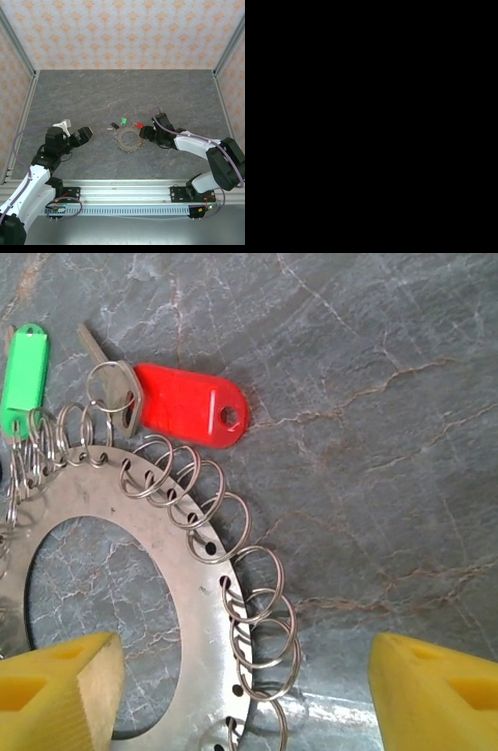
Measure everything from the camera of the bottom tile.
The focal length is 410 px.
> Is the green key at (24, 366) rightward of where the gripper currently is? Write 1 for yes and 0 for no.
0
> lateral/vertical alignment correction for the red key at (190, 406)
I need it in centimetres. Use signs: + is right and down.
-1.7, -4.3
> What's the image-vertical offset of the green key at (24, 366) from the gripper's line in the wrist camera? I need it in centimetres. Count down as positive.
-4.8
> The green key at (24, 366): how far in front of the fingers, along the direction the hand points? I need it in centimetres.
10.9
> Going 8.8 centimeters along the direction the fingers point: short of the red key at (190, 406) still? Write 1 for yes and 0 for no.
0
